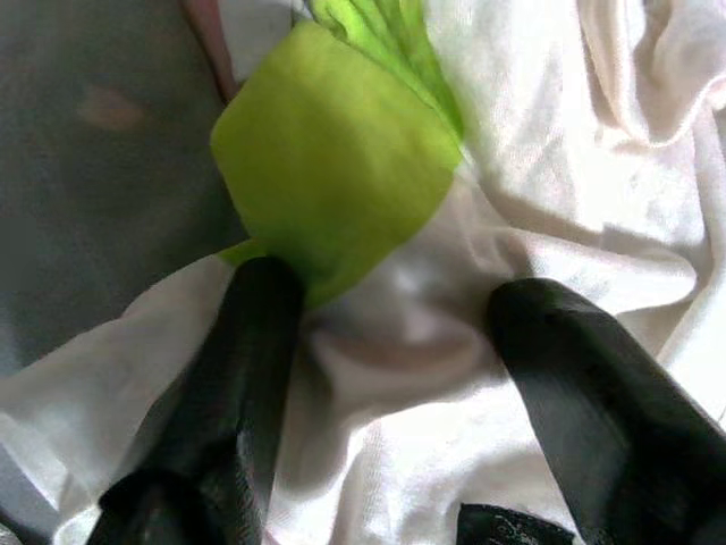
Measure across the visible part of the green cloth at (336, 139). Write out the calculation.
Actual span ≈ 4.7 cm
Edge pixels: (252, 74), (433, 214)
Apparent span = √((433 - 252)² + (214 - 74)²) = 229 px
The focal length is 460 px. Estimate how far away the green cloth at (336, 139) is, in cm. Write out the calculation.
Distance = focal length · actual span / apparent span = 460 · 4.7 / 229 = 9.4 cm
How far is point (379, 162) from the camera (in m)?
0.09
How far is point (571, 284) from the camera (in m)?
0.10
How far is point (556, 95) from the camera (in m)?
0.09
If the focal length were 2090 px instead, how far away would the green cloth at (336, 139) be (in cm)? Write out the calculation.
Distance = focal length · actual span / apparent span = 2090 · 4.7 / 229 = 42.9 cm
